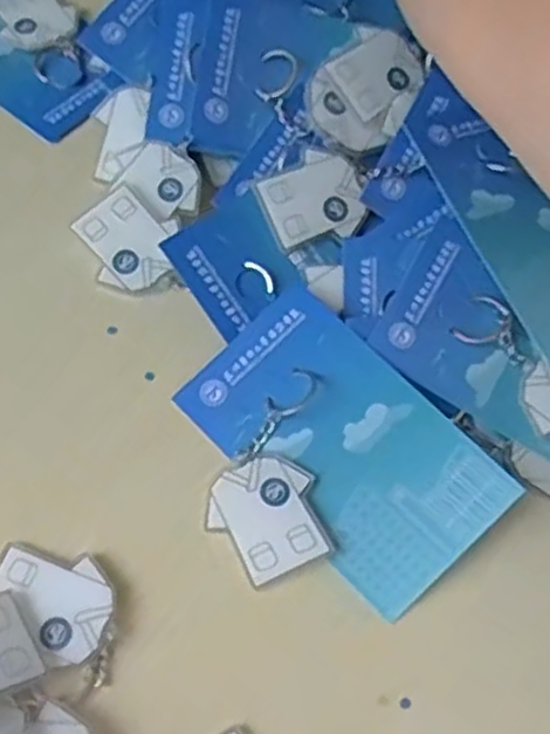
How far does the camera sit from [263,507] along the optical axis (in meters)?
0.351

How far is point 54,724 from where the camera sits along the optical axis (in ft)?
0.974

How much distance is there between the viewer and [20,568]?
1.071 ft

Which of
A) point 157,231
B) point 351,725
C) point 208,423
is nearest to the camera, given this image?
point 351,725

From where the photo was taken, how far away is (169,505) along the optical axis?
0.352 metres

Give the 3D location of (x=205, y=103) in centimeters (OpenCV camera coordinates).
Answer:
(-3.5, -13.1, 42.5)

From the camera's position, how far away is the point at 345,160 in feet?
1.375

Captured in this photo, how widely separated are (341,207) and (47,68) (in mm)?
191

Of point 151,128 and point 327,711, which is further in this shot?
point 151,128

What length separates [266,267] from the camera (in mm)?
400

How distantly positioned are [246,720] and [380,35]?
0.328 m

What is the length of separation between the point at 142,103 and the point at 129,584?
24.3cm

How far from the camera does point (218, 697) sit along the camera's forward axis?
0.315 meters

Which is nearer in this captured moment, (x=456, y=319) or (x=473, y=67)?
(x=473, y=67)

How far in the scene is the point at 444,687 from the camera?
0.330m

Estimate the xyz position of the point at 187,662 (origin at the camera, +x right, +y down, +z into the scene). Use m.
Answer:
(-0.034, 0.114, 0.320)

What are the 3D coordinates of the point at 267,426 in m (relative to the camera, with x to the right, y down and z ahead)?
(-0.004, 0.026, 0.367)

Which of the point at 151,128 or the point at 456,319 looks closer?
the point at 456,319

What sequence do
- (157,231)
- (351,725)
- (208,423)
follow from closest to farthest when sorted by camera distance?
(351,725), (208,423), (157,231)

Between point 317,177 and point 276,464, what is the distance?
14.4 centimetres

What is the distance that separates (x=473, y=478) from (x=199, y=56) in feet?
0.808

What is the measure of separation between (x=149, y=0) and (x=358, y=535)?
30.0 cm

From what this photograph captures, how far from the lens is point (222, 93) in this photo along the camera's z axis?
16.81 inches
